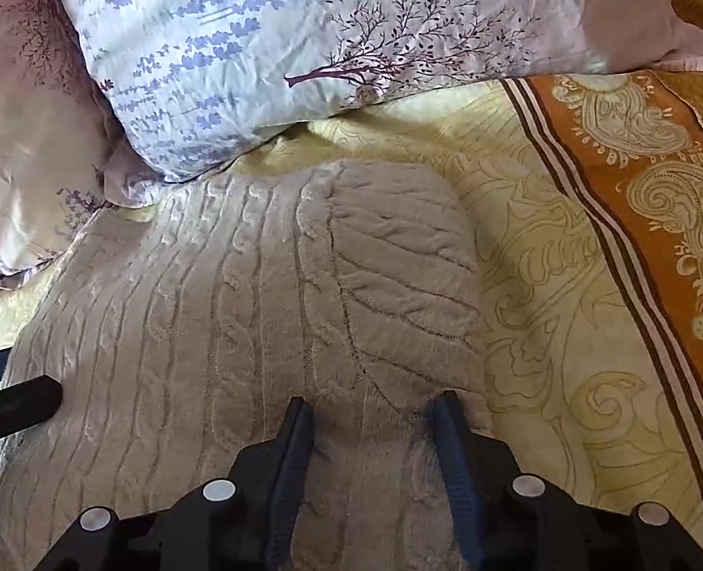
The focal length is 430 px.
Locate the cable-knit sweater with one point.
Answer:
(251, 337)

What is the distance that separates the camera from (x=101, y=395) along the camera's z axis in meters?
0.13

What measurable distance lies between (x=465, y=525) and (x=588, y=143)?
194mm

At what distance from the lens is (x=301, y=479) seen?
90 mm

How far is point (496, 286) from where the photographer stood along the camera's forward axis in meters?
0.16

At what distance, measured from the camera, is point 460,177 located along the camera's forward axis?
0.624 feet

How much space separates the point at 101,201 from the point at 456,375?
1.035ft

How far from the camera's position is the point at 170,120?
242 mm

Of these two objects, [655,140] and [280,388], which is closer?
[280,388]

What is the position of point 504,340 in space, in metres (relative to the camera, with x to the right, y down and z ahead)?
(0.056, 0.020, 0.148)

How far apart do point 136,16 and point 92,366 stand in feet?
0.61

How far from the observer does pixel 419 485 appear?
96 millimetres

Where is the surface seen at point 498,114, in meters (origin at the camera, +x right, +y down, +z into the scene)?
(0.079, -0.094, 0.210)

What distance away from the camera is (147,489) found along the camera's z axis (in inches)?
4.14

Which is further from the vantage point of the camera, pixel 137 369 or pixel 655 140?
pixel 655 140

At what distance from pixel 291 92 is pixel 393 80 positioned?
0.06 m

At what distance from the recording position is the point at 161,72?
0.21 metres

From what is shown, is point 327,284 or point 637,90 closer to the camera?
point 327,284
